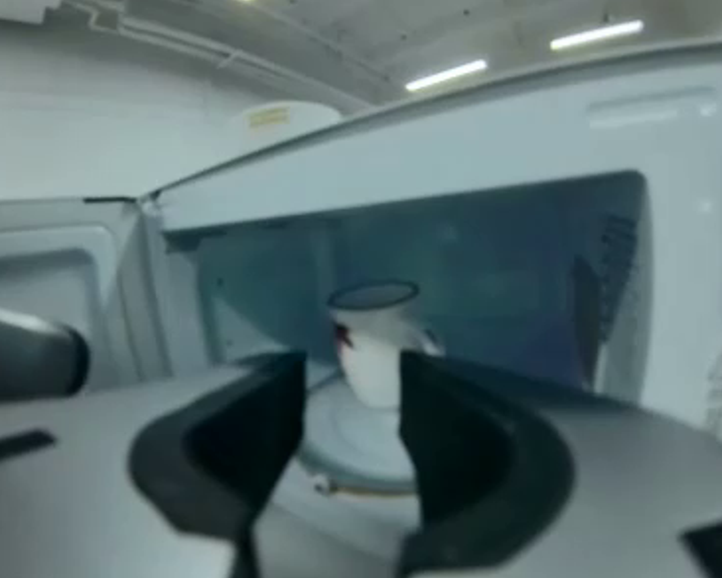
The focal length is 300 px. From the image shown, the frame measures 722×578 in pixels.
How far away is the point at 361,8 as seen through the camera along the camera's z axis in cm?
277.4

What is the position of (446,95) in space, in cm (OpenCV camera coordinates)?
(2.9, -6.0, 8.0)

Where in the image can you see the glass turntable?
[358,458]

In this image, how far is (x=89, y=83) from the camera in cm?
168.0

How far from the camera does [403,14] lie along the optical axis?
2948 millimetres

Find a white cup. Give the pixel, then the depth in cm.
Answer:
(373,340), 23.1 cm

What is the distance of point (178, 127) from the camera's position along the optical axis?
2432 millimetres

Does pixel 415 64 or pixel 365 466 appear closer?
pixel 365 466

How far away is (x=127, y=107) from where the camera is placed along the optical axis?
6.582ft

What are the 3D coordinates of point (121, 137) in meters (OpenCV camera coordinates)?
(-2.259, -1.293, 2.030)

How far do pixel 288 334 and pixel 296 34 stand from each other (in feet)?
13.655

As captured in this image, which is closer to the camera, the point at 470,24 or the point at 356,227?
the point at 356,227

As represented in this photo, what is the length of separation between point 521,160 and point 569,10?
5318mm

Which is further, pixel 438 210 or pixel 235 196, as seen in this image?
pixel 438 210

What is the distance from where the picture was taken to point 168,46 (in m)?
1.880

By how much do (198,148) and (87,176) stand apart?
1.157 m

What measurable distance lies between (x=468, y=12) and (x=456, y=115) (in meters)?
4.898

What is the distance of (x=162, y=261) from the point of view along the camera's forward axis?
20.9cm

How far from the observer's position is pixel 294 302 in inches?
14.38
